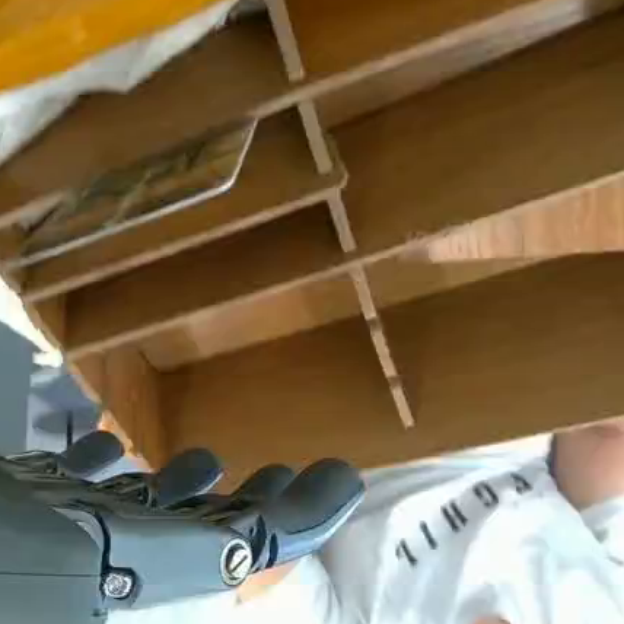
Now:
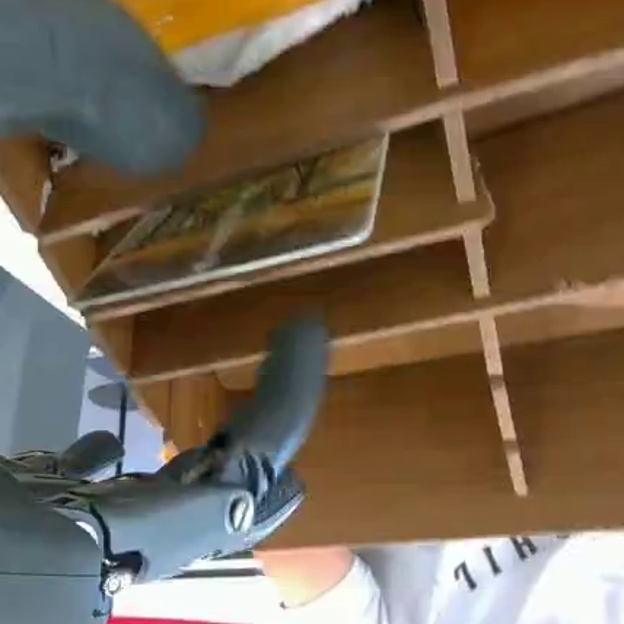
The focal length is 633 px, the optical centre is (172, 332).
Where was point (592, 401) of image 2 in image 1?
[461, 344]
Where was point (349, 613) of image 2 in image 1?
[301, 601]
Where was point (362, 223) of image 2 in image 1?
[226, 178]
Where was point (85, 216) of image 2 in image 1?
[16, 203]
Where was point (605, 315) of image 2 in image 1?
[466, 272]
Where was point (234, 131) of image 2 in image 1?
[135, 126]
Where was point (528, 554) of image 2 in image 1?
[460, 526]
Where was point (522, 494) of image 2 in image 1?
[409, 425]
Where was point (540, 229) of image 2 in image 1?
[391, 195]
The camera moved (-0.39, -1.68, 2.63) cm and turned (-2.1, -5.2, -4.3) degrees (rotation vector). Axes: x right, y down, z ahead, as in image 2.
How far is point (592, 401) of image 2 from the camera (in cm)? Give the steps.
Same point in image 1: (461, 344)
Lens distortion: small
Without the rotation = (461, 344) rotated by (2.1, 5.2, 4.3) degrees = (532, 346)
Disparity in x = 532 − 592 = -60 px
Pixels from centre = 532 − 172 = 360 px
Depth = (focal length × move right − pixels from centre × move ahead) / disparity = (633 × (-0.39) − 360 × 2.63) / (-60) = (-246.87 − 946.8) / (-60) = -1193.67 / (-60) = 19.9 cm
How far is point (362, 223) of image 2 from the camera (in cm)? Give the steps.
Same point in image 1: (226, 178)
Lens distortion: small
Without the rotation = (226, 178) rotated by (2.1, 5.2, 4.3) degrees = (298, 158)
Disparity in y = 158 − 223 = -65 px
Pixels from centre = 158 − 332 = -174 px
Depth = (focal length × move down − pixels from centre × move ahead) / disparity = (633 × (-1.68) − (-174) × 2.63) / (-65) = (-1063.44 − (-457.62)) / (-65) = -605.82 / (-65) = 9.3 cm
